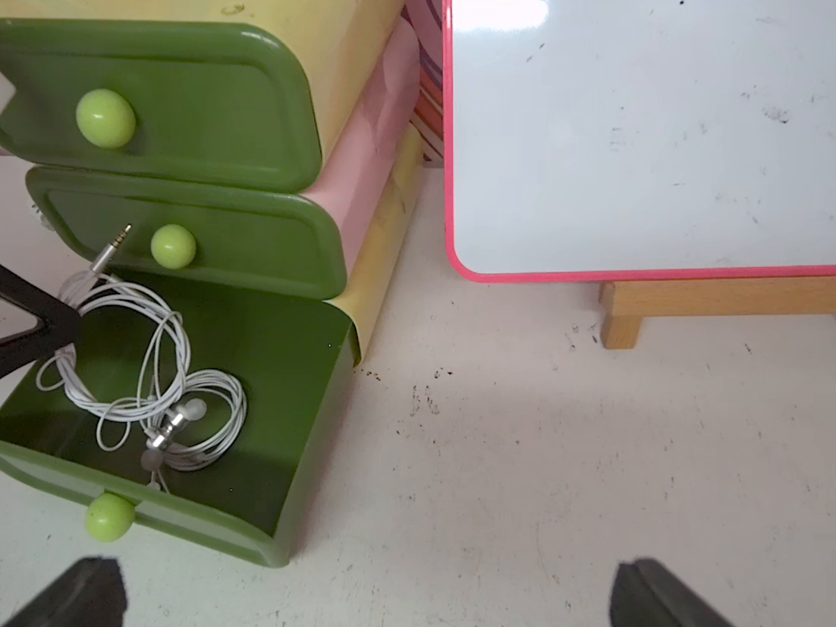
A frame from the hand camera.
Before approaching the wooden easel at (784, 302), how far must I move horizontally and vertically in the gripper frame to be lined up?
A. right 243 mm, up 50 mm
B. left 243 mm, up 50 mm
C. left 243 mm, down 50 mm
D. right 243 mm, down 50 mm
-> D
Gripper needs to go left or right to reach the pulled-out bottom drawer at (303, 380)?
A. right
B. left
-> B
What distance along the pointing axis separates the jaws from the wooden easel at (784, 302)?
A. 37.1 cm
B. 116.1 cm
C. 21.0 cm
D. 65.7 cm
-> C
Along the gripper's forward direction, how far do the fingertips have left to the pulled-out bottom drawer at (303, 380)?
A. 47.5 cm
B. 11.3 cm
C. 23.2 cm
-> C
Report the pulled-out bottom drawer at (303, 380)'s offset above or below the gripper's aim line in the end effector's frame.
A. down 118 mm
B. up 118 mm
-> A
